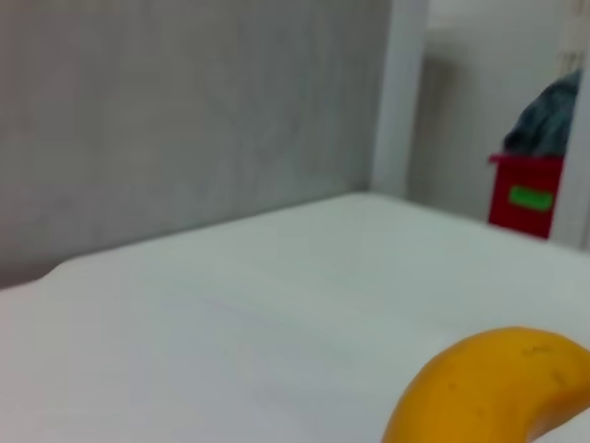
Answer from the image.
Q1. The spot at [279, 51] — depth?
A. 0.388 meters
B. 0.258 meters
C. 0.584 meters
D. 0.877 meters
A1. D. 0.877 meters

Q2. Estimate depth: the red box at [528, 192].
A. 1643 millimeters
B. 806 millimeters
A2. A. 1643 millimeters

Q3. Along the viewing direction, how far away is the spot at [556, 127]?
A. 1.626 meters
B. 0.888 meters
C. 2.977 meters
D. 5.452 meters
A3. A. 1.626 meters

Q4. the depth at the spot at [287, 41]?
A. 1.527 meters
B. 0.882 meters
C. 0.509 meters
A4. B. 0.882 meters

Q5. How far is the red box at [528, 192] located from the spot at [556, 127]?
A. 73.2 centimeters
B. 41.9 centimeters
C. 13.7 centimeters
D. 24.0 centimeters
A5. C. 13.7 centimeters

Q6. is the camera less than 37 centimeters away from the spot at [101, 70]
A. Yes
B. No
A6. B. No

